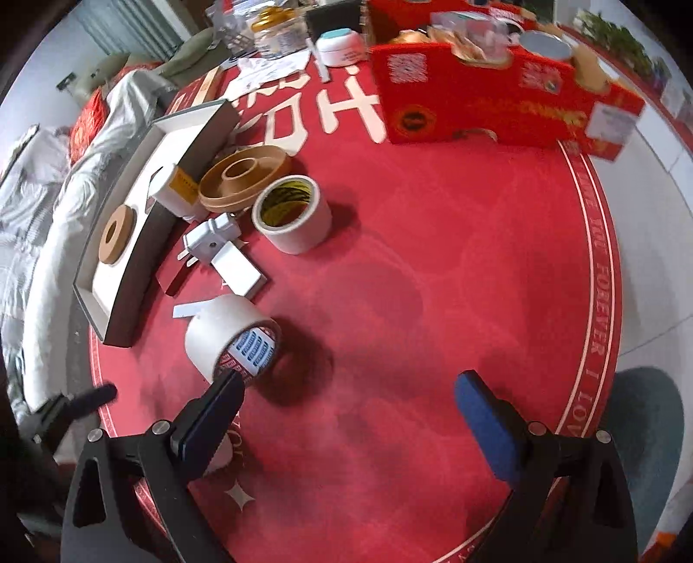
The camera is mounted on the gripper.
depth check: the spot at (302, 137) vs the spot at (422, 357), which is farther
spot at (302, 137)

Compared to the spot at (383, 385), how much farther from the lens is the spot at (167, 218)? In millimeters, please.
65

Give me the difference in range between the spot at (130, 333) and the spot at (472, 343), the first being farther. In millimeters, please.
62

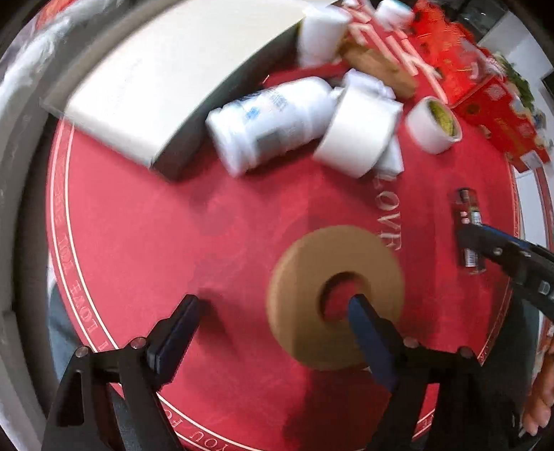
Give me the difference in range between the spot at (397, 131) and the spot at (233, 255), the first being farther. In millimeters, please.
32

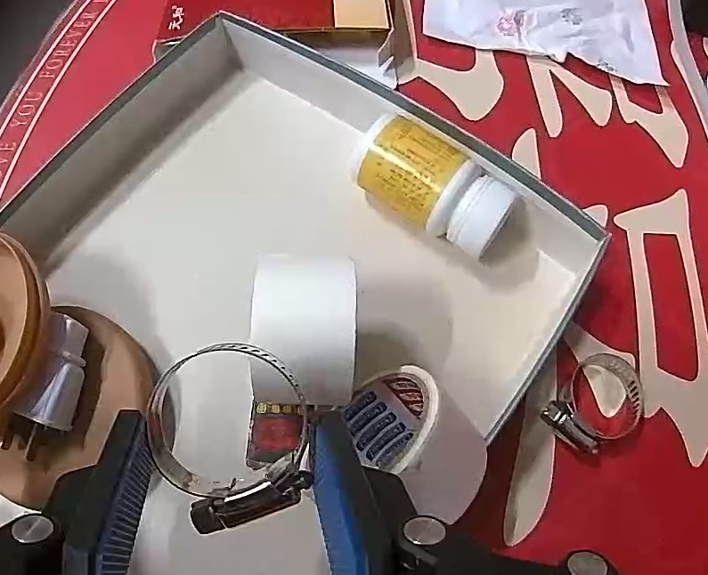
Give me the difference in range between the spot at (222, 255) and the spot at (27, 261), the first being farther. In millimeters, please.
53

